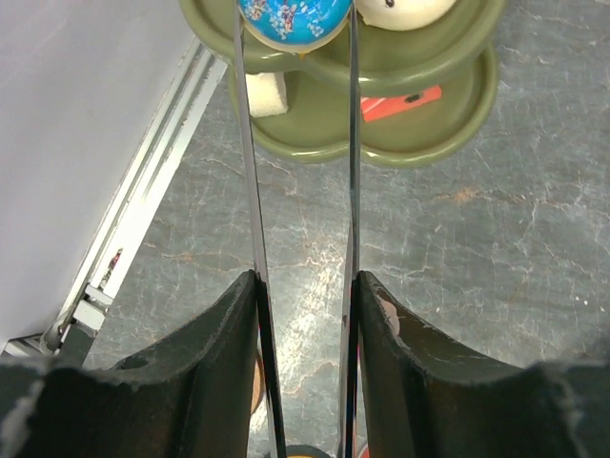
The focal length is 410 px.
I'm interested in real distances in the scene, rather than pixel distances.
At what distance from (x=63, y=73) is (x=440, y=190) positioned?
0.346 m

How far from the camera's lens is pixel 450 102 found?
368 millimetres

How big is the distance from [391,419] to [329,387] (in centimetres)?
31.8

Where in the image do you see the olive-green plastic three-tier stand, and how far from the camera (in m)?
(436, 135), 0.368 m

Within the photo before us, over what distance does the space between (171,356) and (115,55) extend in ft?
1.325

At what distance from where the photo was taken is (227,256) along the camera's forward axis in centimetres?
40.4

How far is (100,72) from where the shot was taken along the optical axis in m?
0.389

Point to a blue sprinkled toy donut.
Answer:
[294,21]

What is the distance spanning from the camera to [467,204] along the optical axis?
1.200 feet

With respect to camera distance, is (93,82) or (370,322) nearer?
(370,322)

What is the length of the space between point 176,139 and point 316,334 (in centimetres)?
25.1

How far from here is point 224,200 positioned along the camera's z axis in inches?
16.13

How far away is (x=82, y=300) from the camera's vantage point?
0.453m

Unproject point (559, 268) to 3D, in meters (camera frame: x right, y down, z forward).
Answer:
(0.218, 0.034, 0.346)

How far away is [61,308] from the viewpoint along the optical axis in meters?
0.468

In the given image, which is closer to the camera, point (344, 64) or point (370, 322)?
point (370, 322)

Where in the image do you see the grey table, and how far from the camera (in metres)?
[523,239], 0.354 metres

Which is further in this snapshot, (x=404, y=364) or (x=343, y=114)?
(x=343, y=114)

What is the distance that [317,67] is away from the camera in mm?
253

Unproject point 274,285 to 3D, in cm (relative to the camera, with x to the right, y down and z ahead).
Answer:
(-2.8, 5.4, 39.2)
